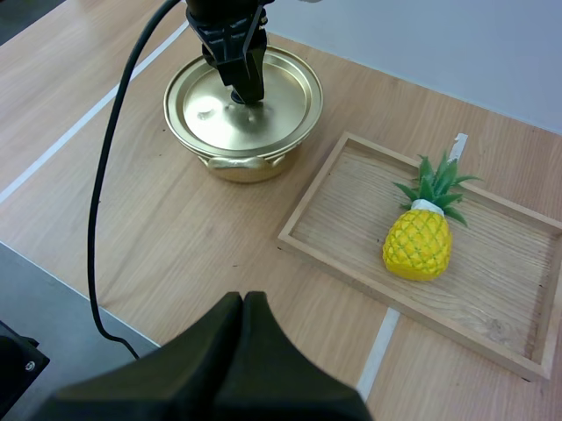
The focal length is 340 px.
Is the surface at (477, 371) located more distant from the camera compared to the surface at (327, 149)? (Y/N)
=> N.
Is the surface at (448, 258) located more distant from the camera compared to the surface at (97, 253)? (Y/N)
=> N.
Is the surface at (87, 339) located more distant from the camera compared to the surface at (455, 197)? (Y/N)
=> Y.
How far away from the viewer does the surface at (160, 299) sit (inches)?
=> 13.3in, roughly.
